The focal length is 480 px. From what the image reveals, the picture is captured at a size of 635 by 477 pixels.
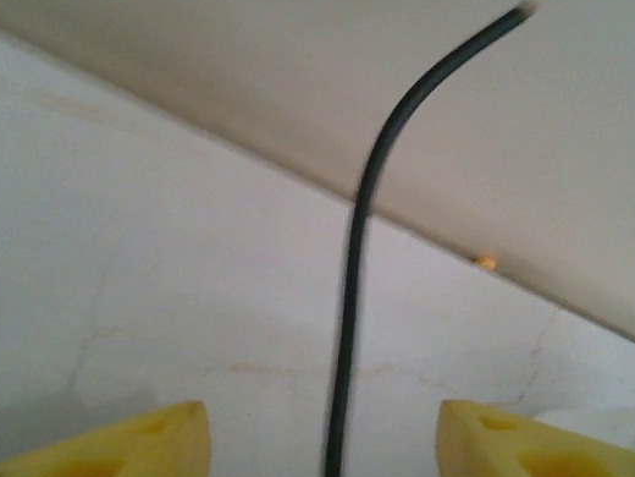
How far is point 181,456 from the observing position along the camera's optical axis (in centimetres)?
7.7

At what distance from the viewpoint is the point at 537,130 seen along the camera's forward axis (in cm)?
15.7

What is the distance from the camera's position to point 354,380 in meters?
0.173

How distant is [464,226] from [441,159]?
0.062m

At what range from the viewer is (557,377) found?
273 mm

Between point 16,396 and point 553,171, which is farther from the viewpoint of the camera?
point 553,171

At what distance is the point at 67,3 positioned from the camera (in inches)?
4.83

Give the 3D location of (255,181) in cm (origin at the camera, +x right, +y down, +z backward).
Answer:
(-2.1, -1.9, -16.3)

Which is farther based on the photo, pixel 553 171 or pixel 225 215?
pixel 553 171

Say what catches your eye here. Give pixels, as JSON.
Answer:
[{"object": "black cable", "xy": [353, 272]}]

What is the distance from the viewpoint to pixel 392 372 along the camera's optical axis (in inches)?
7.34

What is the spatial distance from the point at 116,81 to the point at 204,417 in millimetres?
102

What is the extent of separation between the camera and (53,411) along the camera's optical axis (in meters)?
0.110

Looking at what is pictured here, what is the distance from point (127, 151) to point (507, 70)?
10.9 cm

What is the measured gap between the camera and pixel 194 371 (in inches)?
5.29

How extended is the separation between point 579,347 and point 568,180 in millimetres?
165

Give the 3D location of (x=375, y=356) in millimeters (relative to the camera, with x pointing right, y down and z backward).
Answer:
(22, 45, -182)

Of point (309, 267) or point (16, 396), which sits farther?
point (309, 267)
